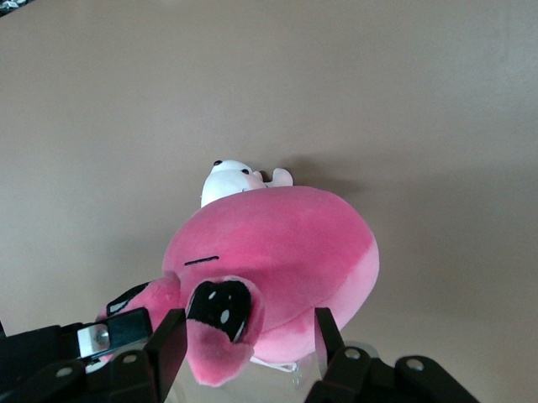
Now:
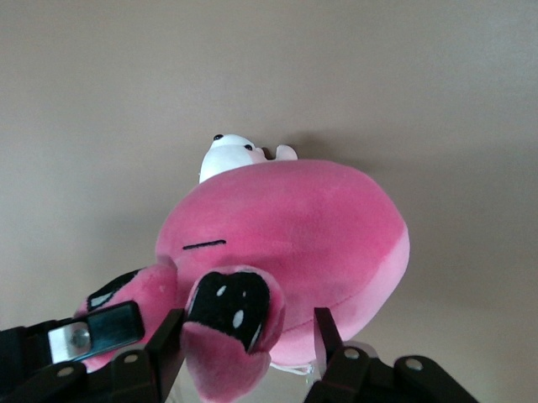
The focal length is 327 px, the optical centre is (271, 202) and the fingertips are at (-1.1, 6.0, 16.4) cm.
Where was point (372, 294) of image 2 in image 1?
[343, 299]
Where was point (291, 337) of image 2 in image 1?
[274, 336]
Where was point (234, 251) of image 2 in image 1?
[226, 265]
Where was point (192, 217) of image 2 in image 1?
[192, 237]
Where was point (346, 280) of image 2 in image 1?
[318, 286]
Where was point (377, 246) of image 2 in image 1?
[346, 258]
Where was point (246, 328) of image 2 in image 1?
[231, 324]
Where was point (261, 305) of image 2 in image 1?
[244, 306]
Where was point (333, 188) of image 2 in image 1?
[308, 211]
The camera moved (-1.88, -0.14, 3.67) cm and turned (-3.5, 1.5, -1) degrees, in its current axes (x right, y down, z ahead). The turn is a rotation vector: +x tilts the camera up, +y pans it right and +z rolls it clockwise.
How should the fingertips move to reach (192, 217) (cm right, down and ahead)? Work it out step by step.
Match in image 1: (192, 237)
Lens distortion: small
With the camera's turn undone = (192, 237) rotated by (3.5, -1.5, 1) degrees = (183, 216)
Disparity in x = 183 - 192 = -9 px, too small to triangulate
Depth ≈ 19.0 cm
Right of the camera = (x - centre x) * depth / focal length = (192 - 271) * 19.0 / 327 = -4.6 cm
Down from the camera = (y - centre y) * depth / focal length = (217 - 202) * 19.0 / 327 = 0.9 cm
From the fingertips = (right, down, depth) - fingertips = (-4.6, 0.9, 19.0) - (-1.1, 6.0, 16.4) = (-3.5, -5.1, 2.6) cm
Is that point where the fingertips would close? no
